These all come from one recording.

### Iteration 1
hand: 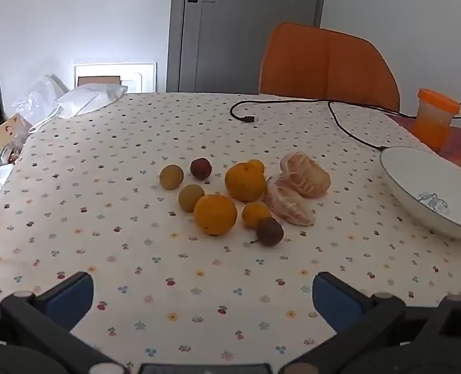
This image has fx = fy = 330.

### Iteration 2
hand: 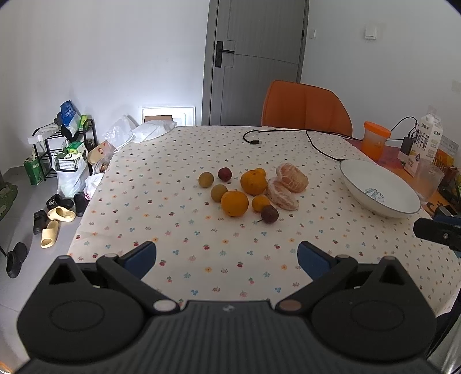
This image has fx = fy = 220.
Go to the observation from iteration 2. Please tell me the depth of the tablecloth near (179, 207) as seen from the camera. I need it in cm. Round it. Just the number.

31

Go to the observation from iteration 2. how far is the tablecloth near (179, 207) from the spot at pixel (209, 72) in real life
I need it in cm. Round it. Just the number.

162

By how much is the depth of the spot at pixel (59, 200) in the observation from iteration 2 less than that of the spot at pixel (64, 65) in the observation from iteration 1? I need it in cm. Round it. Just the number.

29

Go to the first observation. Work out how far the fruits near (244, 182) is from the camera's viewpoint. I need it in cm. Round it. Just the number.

34

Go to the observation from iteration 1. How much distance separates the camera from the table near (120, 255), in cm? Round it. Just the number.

26

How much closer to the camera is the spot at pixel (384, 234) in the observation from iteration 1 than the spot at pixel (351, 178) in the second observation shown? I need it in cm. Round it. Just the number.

7

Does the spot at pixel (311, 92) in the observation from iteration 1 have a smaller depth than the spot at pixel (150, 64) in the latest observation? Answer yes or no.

Yes.

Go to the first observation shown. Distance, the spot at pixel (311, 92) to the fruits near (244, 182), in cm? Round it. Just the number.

68

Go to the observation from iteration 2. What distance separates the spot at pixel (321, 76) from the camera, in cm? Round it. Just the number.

143

